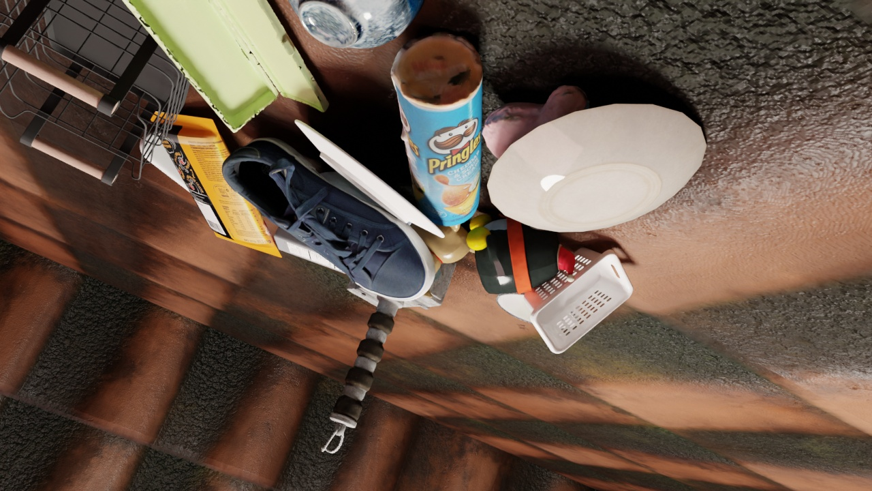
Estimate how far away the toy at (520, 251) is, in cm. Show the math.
Edges: (474, 257), (574, 257)
Real size across the line of sight: about 12.0 cm
Size in the image = 574 - 474 = 100 px
Focal length: about 630 px
Depth = focal length * real size / size in the image = 630 * 12.0 / 100 = 75.6 cm
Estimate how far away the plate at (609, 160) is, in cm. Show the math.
Edges: (489, 197), (706, 142)
Real size across the line of sight: about 19.7 cm
Size in the image = sqrt((706 - 489)^2 + (197 - 142)^2) = 224 px
Depth = focal length * real size / size in the image = 630 * 19.7 / 224 = 55.4 cm
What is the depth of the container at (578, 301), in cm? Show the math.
Edges: (536, 329), (619, 259)
Real size across the line of sight: about 13.4 cm
Size in the image = sqrt((619 - 536)^2 + (329 - 259)^2) = 109 px
Depth = focal length * real size / size in the image = 630 * 13.4 / 109 = 77.4 cm
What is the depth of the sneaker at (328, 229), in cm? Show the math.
Edges: (235, 150), (429, 290)
Real size across the line of sight: about 28.6 cm
Size in the image = sqrt((429 - 235)^2 + (290 - 150)^2) = 239 px
Depth = focal length * real size / size in the image = 630 * 28.6 / 239 = 75.4 cm
